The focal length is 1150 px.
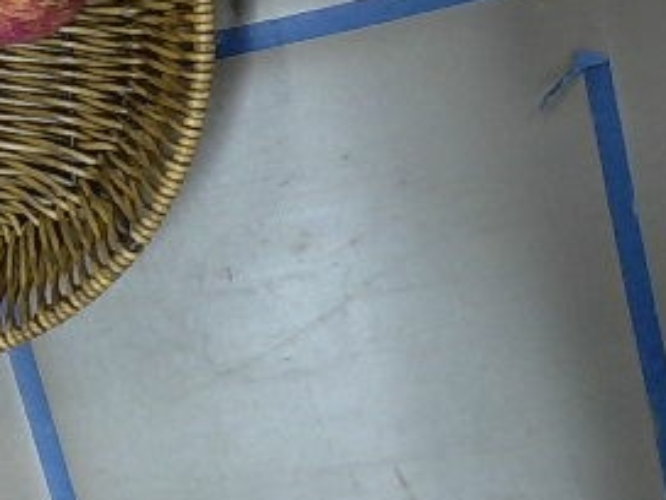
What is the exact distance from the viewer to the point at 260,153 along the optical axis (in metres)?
0.421

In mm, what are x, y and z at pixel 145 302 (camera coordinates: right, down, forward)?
(-71, 20, 443)

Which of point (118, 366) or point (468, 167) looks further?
point (118, 366)

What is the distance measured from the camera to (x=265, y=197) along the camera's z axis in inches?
16.77

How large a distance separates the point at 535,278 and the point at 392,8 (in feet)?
0.369

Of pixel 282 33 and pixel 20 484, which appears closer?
pixel 282 33

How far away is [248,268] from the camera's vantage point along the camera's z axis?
0.435 metres

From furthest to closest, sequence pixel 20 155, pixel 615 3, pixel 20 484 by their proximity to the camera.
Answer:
pixel 20 484, pixel 20 155, pixel 615 3

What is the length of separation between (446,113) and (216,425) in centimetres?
15.2

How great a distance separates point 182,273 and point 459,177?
0.364 ft

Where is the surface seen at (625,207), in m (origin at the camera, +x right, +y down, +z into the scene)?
(0.107, -0.016, 0.414)

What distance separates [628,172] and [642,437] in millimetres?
104

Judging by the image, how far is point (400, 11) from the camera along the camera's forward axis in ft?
1.315

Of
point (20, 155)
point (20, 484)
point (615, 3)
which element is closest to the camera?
point (615, 3)

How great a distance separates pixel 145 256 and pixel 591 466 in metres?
0.189

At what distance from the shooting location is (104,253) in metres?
0.401

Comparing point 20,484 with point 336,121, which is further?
point 20,484

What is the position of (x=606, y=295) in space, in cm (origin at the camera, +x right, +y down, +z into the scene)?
(10.2, 1.7, 42.4)

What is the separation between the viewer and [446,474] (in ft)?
1.481

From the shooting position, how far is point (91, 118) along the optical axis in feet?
1.369

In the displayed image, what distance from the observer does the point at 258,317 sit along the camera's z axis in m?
0.440

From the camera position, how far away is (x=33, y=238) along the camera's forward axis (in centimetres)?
42.8

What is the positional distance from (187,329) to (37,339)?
0.059m
